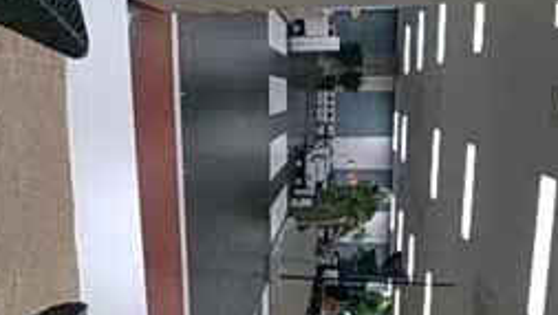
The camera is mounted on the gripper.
Operator: Let me check the distance from pixel [245, 265] to pixel [345, 100]. Report lengths in centimeters.
Robot: 644
Operator: In terms of distance from the camera, does pixel [453, 216] exceed pixel [488, 36]? (Y/N)
Robot: Y.
Operator: Compute the depth of pixel [462, 14] in camera coordinates. Report lengths in centimeters.
Robot: 708
Operator: which of pixel [199, 192] and pixel [345, 100] does the camera see from farther away
Robot: pixel [345, 100]
